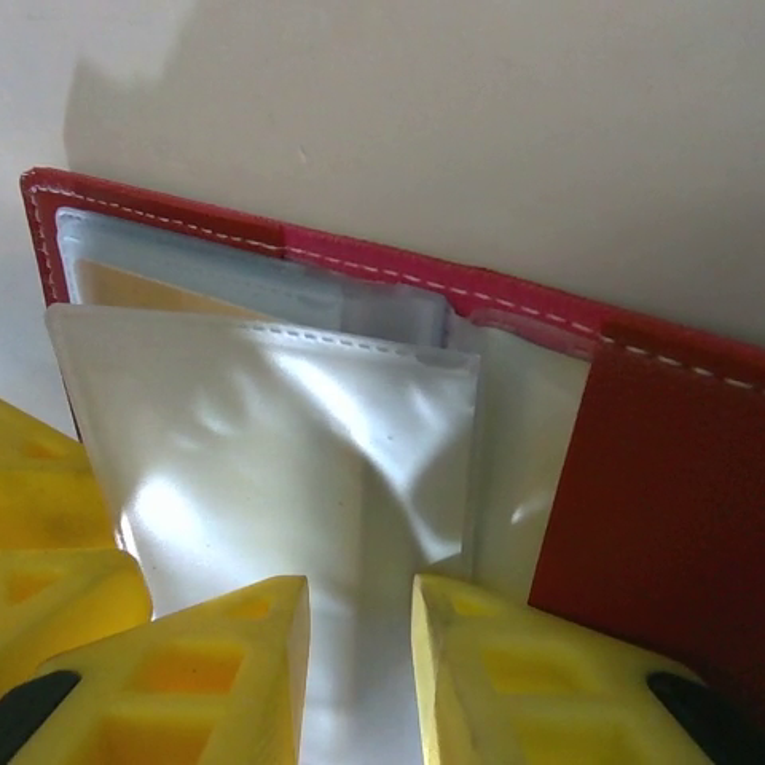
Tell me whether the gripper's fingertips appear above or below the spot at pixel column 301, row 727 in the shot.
above
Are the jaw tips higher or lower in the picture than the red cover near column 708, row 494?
lower
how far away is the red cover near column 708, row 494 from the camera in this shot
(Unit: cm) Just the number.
6.2
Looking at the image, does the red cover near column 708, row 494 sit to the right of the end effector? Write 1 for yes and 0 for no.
1
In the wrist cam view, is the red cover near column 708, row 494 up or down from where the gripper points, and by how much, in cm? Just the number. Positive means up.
3.5
